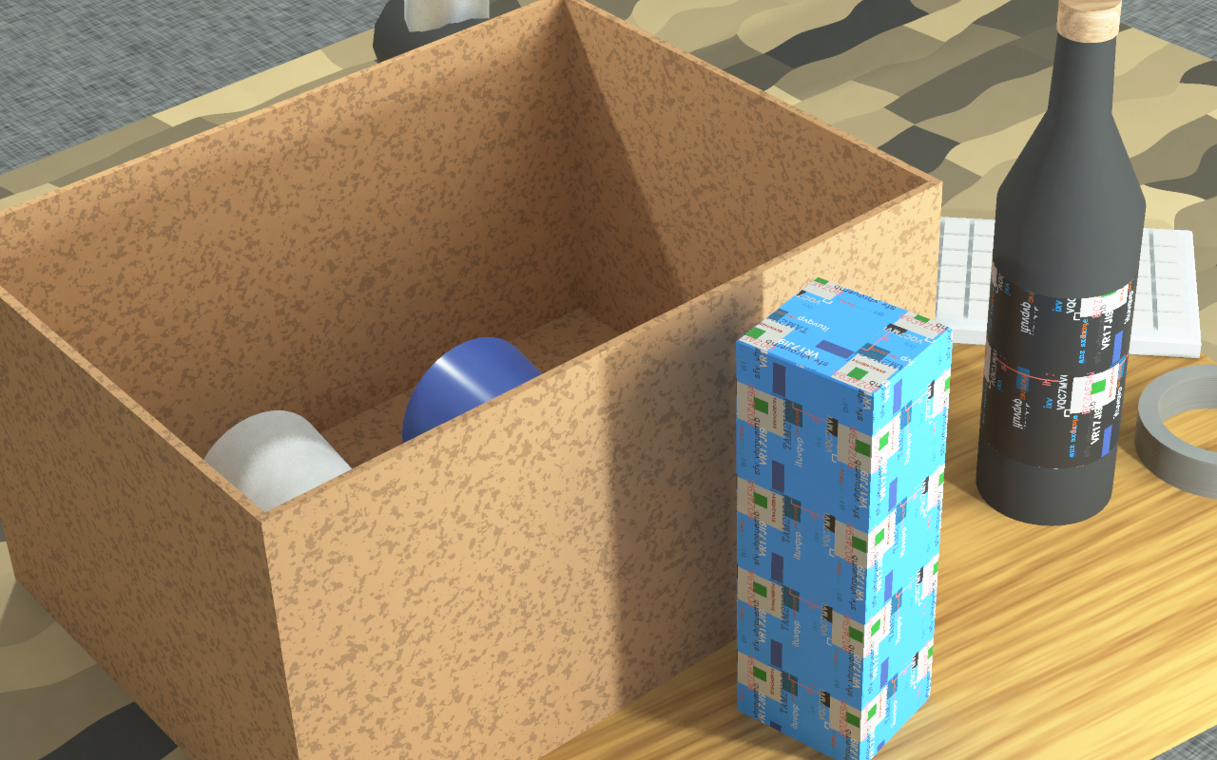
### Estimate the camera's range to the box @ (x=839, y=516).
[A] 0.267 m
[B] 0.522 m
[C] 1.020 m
[C]

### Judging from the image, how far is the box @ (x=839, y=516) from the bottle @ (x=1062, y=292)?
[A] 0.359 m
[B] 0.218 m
[B]

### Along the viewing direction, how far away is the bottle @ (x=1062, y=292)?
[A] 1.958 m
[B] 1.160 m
[B]

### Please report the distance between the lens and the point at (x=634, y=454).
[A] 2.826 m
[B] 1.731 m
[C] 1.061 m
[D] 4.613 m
[C]

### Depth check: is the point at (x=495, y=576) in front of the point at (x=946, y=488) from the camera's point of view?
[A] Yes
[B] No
[A]

